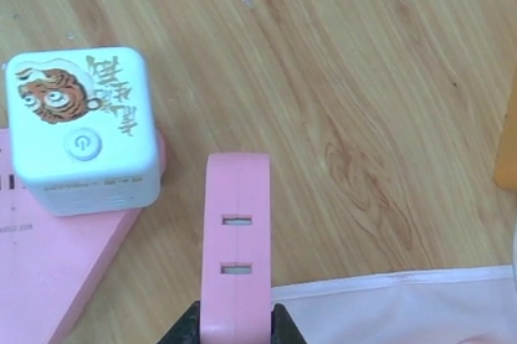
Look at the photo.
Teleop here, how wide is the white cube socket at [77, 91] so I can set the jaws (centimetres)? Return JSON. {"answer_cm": 5.5}
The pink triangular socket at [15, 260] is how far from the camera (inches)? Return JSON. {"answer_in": 10.0}
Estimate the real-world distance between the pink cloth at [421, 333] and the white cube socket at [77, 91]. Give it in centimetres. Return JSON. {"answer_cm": 23.9}
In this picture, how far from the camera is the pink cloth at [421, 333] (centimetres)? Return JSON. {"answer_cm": 33.1}
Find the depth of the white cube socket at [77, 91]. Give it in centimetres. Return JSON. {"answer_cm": 21.5}
